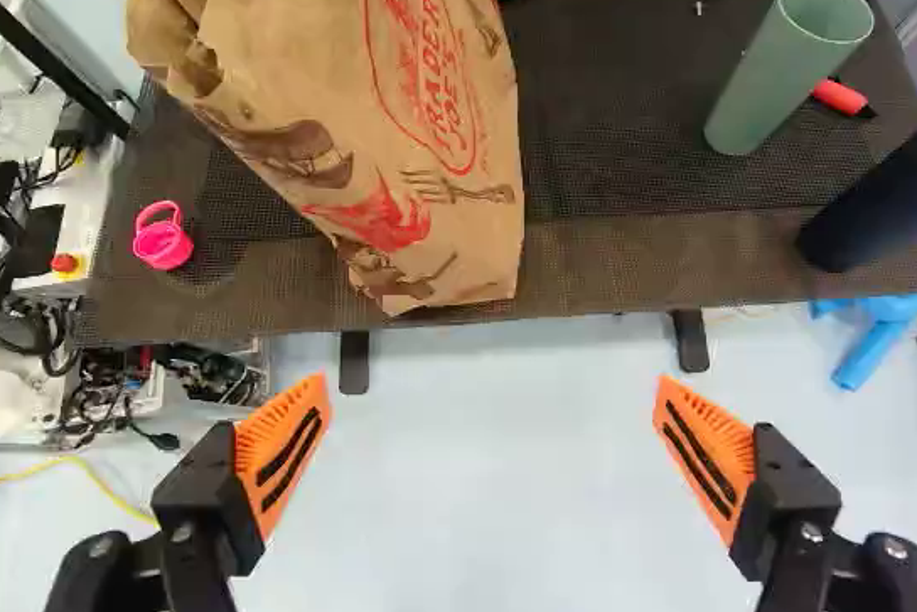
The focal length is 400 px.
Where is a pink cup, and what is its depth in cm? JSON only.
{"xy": [164, 238], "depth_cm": 44.6}
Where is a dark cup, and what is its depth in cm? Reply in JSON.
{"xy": [907, 194], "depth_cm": 33.9}
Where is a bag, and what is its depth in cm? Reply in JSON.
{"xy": [403, 100], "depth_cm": 29.3}
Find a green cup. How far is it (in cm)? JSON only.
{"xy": [789, 66], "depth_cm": 37.9}
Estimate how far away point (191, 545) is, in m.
0.10
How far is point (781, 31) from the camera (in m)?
0.36
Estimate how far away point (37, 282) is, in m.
0.58
